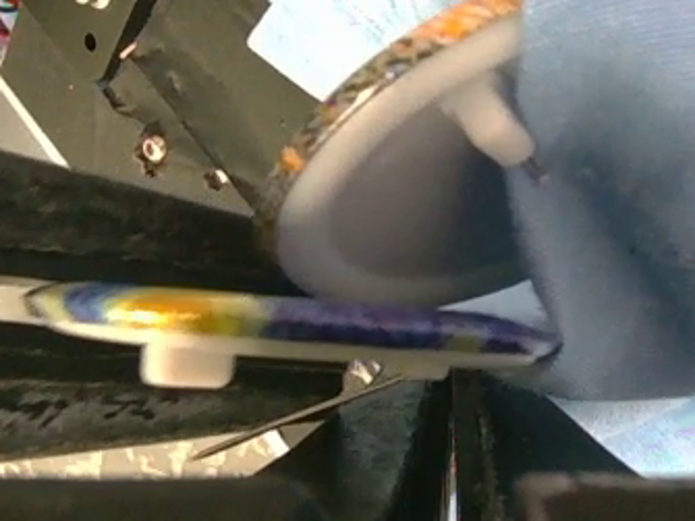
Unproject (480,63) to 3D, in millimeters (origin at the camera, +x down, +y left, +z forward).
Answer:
(-16, -11, 73)

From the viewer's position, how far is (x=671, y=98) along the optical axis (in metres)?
0.071

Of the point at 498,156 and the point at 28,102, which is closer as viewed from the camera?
the point at 498,156

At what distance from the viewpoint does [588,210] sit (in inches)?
3.32

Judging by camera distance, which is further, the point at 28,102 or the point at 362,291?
the point at 28,102

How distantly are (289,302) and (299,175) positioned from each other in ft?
0.038

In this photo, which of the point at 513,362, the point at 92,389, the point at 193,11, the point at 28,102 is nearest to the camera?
the point at 92,389

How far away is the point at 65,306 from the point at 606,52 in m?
0.046

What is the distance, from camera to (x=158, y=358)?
0.239 ft

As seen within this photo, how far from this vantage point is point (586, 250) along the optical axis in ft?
0.288

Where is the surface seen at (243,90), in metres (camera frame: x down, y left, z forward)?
(-0.052, 0.031, 0.279)

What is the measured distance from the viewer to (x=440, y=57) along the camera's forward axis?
0.235ft

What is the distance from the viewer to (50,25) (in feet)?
1.050

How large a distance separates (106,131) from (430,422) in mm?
253

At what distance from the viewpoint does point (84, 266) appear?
7.5cm

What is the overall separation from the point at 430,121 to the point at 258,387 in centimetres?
3.0

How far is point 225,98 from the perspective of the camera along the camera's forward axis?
28.5cm

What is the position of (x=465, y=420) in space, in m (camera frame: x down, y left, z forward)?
(0.017, -0.013, 0.096)

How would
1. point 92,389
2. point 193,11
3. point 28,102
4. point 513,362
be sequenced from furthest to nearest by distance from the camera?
point 28,102 > point 193,11 > point 513,362 > point 92,389

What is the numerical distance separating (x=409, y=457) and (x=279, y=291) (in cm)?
2.0

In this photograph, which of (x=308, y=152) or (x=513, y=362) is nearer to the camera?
(x=308, y=152)

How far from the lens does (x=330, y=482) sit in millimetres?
77
